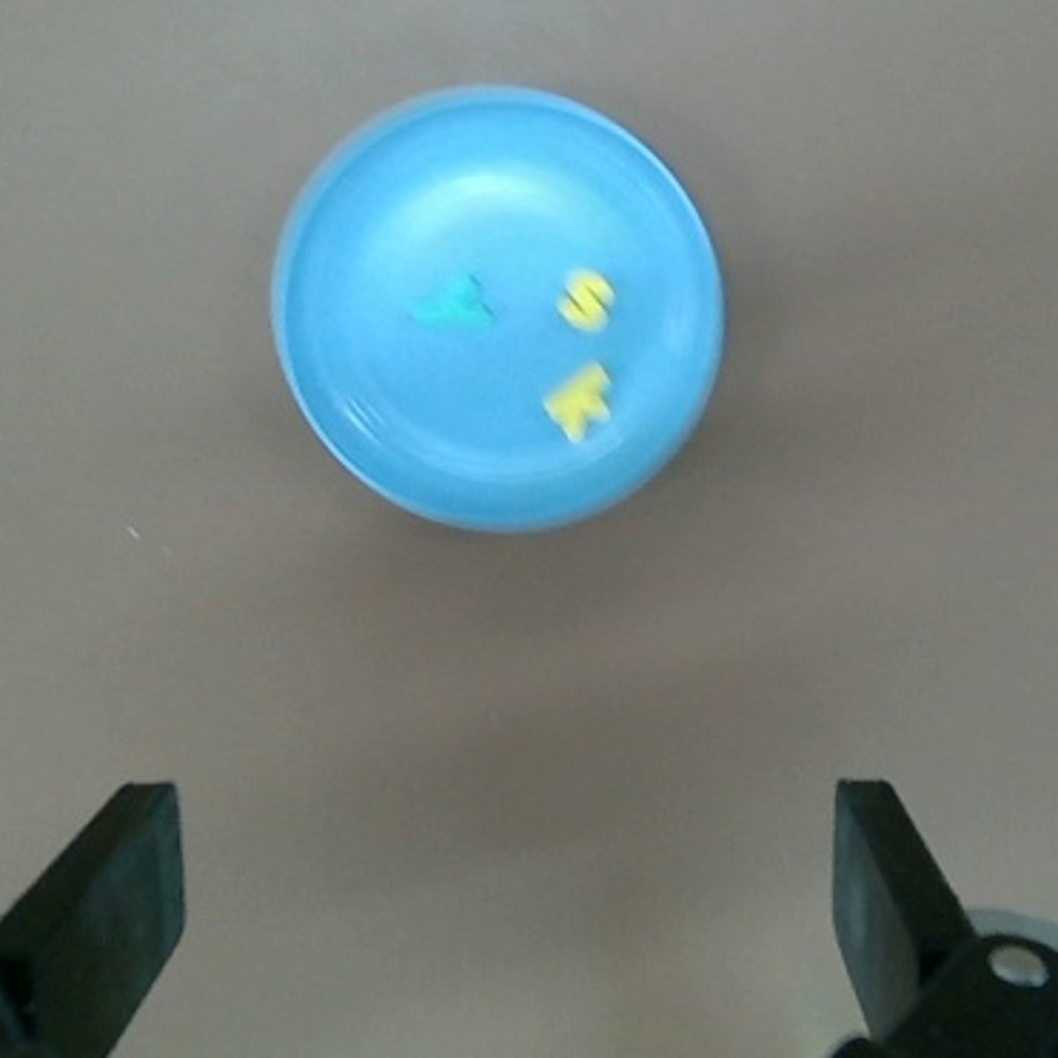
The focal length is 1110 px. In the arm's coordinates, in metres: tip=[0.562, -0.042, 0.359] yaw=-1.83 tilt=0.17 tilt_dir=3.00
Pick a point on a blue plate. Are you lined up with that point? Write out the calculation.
Blue plate: at (500, 300)
Spot straight below the gripper: (542, 319)
Error right in the picture ≈ -0.019 m
Error up in the picture ≈ 0.009 m
Picture right, in the arm's axes = (cos(yaw), sin(yaw)) = (cos(-1.83), sin(-1.83)) = (-0.256, -0.967)
Picture up, in the arm's axes = (-sin(yaw), cos(yaw)) = (0.967, -0.256)
Move = error right · picture right + error up · picture up = -0.019 · (-0.256, -0.967) + 0.009 · (0.967, -0.256) = (0.014, 0.016) m
Goal = tip + move = (0.562, -0.042) + (0.014, 0.016) = (0.576, -0.026) m
Length of the move = √(0.014² + 0.016²) = 0.021 m
Lined up (within 0.02 m)? 0.021 ≥ 0.02, so no
